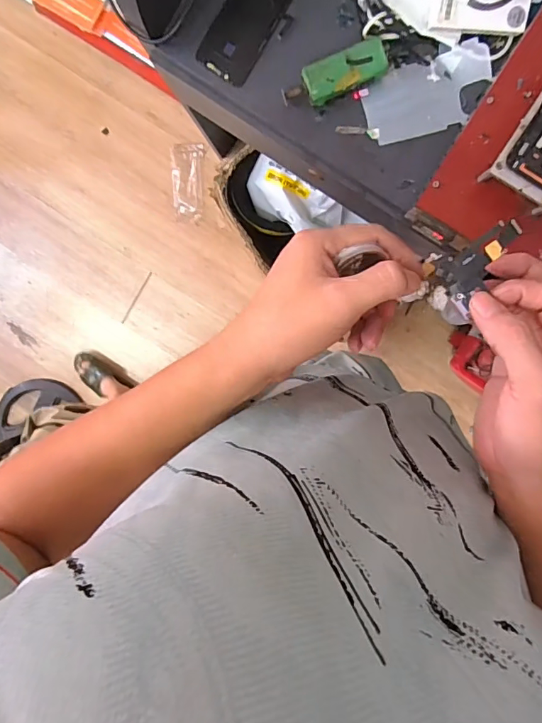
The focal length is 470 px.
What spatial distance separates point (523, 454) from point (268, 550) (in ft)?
0.58

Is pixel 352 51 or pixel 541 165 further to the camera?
pixel 352 51

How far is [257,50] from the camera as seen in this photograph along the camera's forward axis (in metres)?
0.59

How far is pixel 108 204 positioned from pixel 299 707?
147.1cm

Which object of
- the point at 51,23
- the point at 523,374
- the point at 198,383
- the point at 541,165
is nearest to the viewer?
the point at 523,374

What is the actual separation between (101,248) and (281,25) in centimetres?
101.5

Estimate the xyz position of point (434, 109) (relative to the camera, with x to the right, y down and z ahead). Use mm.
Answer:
(203, -313, 579)

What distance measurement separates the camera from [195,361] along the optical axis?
30.9 centimetres

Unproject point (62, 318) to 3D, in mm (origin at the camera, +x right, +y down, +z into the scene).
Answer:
(-648, -134, 1450)

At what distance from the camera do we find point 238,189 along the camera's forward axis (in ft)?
3.55

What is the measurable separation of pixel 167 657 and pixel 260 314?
0.645 ft

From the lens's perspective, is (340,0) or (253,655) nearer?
(253,655)

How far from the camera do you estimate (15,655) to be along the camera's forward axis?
15.1 centimetres

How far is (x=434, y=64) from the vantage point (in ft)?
1.88

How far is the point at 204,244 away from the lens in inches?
55.15

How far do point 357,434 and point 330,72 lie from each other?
47.2cm

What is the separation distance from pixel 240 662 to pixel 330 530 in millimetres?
76

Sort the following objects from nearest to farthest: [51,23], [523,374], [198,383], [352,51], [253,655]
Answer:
[253,655] < [523,374] < [198,383] < [352,51] < [51,23]

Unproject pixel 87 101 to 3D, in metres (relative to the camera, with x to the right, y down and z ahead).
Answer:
(-0.537, -0.759, 1.364)

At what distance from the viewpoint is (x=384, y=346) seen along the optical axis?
1.38 m

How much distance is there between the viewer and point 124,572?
0.579ft

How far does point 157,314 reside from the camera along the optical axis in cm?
142.7

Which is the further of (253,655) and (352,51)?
(352,51)
